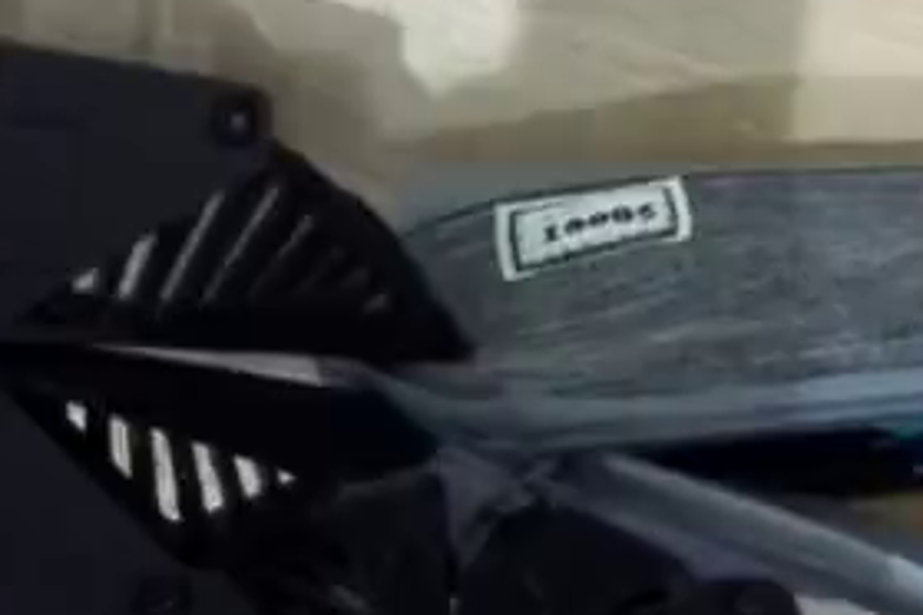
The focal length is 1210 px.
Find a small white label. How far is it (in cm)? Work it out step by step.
Location: (557, 229)
Edges: (497, 245), (685, 208)
Span in pixels = sqrt((685 - 497)^2 + (245 - 208)^2) = 192 px
Physical span ≈ 3.6 cm
Distance from the camera = focal length * physical span / span in pixels = 1210 * 3.6 / 192 = 22.7 cm
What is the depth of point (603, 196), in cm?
23.6
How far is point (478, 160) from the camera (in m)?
0.275
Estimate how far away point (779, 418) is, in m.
0.208
